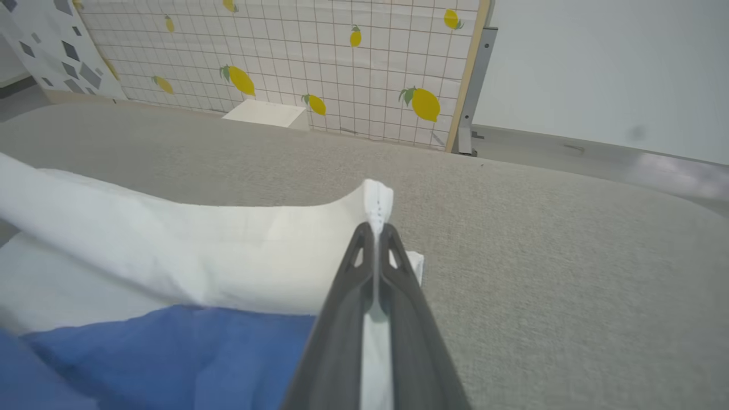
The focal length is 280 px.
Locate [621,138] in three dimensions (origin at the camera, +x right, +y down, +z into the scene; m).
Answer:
(0.807, -0.211, 0.860)

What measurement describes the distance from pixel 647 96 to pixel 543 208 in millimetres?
853

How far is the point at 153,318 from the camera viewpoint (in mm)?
171

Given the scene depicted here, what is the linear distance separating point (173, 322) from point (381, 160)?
9.46 inches

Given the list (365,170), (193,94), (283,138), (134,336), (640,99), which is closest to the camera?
(134,336)

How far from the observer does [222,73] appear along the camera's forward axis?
35.52 inches

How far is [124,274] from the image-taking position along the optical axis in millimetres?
187

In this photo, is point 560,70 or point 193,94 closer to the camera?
point 560,70

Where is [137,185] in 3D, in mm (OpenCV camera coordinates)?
(-236, -20, 285)

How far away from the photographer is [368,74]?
778 mm

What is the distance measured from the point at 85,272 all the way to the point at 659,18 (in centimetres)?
114.8

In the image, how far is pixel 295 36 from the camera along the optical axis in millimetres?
761

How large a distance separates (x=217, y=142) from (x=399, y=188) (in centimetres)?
23.8

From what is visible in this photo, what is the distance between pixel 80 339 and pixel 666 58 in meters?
1.190

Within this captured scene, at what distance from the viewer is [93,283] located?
0.648 ft

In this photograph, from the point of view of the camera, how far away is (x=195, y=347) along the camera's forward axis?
0.508 feet

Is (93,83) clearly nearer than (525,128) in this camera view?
No

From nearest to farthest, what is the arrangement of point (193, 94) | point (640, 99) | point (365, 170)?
1. point (365, 170)
2. point (640, 99)
3. point (193, 94)

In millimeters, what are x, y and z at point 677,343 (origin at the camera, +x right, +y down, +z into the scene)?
(215, 95, 181)

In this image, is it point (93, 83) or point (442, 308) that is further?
point (93, 83)

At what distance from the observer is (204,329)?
0.162 metres

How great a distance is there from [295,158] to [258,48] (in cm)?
67.5

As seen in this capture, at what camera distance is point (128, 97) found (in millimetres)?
1095
